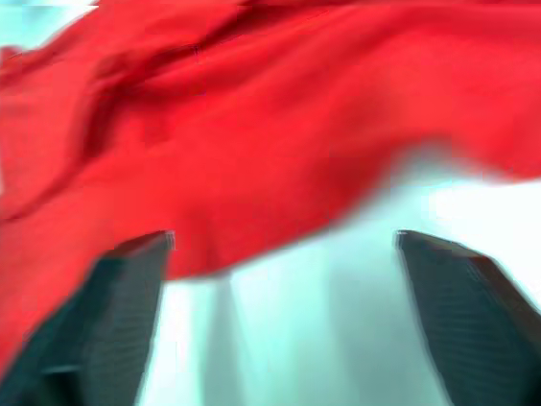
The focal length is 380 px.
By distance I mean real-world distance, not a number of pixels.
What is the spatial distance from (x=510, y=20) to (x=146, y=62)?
14.8 cm

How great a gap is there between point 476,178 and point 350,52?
5.9 centimetres

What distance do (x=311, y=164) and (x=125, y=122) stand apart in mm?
101

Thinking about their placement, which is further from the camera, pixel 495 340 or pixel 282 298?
pixel 282 298

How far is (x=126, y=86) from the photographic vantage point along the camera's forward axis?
181 millimetres

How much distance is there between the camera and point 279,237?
0.436 feet

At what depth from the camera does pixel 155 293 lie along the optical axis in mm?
92

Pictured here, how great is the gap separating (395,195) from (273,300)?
5.4 centimetres

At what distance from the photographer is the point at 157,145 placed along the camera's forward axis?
16.7 centimetres

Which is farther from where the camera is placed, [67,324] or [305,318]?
[305,318]

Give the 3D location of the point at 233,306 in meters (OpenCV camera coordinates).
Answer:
(-0.013, 0.038, 0.137)

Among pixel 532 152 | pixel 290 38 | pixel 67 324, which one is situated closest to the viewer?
pixel 67 324

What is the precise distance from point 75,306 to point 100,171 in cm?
12.2

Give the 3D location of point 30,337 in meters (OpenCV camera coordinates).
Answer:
(-0.040, 0.022, 0.061)

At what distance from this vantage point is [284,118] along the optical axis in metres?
0.138

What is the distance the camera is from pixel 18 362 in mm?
58

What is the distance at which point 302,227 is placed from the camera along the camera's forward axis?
12.9cm

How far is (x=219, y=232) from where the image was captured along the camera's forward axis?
0.456 ft

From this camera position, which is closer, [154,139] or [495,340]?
[495,340]

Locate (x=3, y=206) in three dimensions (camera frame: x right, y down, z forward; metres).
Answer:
(-0.138, 0.002, 0.191)

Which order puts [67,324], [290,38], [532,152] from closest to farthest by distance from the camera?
[67,324] → [532,152] → [290,38]

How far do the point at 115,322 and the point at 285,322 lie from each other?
0.070 metres

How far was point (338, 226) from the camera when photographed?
123mm
